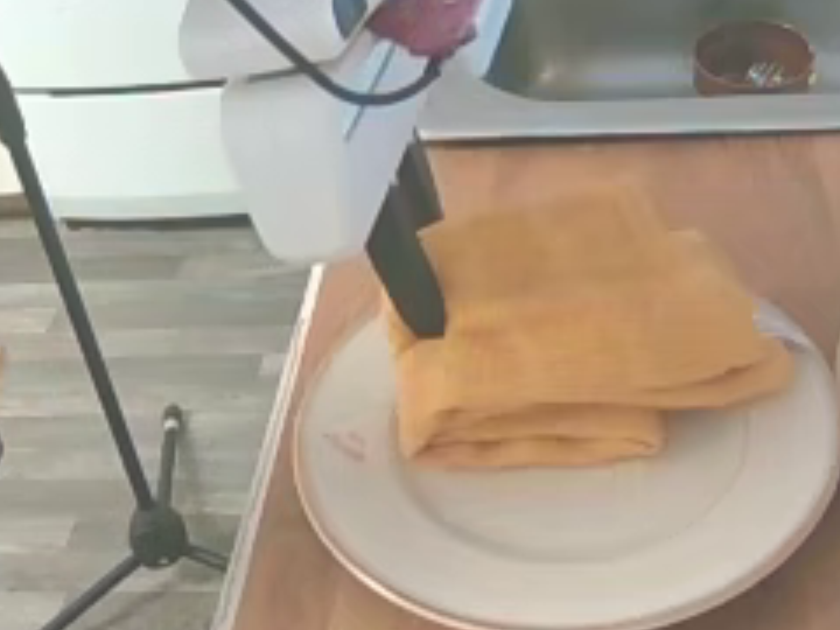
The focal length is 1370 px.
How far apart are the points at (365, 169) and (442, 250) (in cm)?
11.4
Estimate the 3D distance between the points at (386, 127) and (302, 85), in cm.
7.8
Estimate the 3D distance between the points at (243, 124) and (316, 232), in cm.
5.0
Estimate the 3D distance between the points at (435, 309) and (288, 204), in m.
0.144
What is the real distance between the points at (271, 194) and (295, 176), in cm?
1.3
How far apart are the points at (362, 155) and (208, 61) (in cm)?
7.7
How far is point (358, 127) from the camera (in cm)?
55.5
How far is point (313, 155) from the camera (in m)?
0.514
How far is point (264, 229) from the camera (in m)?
0.532
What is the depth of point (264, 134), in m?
0.517
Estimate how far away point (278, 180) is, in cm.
52.1
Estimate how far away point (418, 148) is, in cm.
64.2
